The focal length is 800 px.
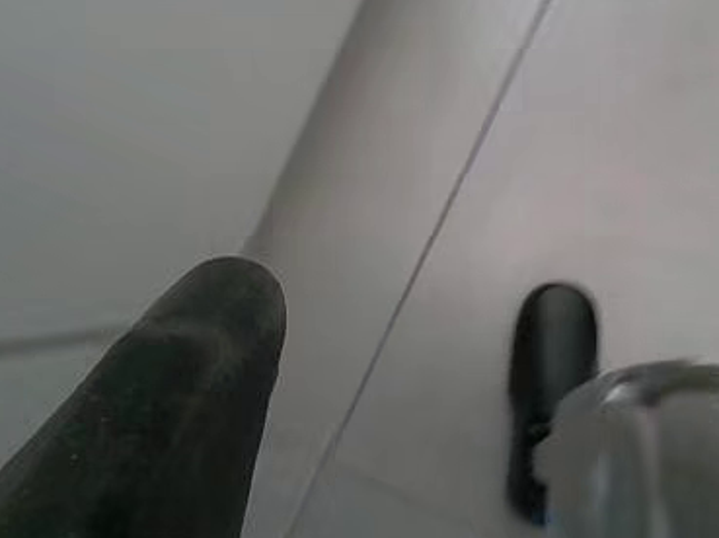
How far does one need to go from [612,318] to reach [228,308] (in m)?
0.568

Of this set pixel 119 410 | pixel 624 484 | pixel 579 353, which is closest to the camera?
pixel 119 410

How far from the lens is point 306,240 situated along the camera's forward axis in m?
0.636

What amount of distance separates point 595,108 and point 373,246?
0.680 ft

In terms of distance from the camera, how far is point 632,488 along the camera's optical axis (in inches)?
11.82

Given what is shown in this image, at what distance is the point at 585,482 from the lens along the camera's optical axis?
0.351 metres

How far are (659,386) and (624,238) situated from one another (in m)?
0.306

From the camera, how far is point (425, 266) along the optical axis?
2.062 ft

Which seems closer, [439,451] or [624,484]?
[624,484]

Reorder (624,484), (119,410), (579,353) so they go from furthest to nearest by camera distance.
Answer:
(579,353)
(624,484)
(119,410)

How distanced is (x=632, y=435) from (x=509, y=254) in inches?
12.67

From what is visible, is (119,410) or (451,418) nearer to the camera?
(119,410)

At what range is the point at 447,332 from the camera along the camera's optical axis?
0.628 metres

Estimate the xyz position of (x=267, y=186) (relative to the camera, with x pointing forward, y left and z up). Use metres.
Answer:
(0.557, 0.061, 0.057)

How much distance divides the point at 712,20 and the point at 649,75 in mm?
67

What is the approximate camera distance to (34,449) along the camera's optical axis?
0.068 meters

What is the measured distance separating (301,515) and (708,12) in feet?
1.684

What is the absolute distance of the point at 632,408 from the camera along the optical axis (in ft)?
1.061

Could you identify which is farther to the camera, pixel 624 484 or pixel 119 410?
pixel 624 484

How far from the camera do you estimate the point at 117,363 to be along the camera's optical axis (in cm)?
7.6

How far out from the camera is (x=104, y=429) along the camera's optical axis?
0.068 meters

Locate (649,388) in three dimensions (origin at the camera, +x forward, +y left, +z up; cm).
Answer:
(32.9, -12.4, -5.2)

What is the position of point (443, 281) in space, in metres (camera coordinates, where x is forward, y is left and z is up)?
(0.628, -0.067, -0.010)
